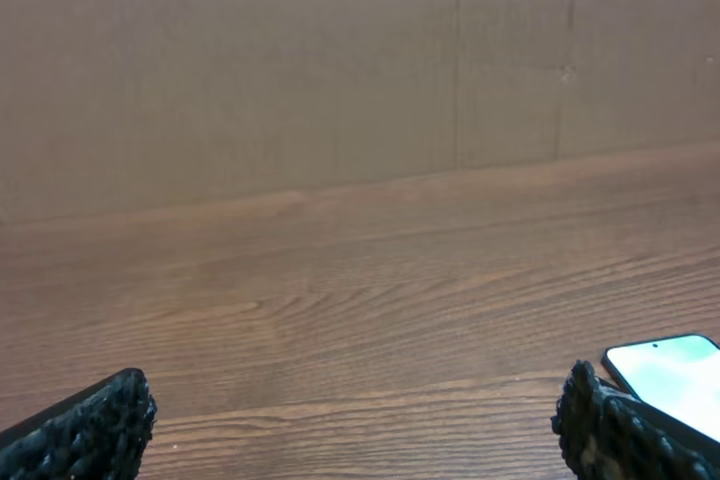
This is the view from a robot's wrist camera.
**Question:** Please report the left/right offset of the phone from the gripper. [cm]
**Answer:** right by 20.3

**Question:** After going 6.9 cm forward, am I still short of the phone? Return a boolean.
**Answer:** True

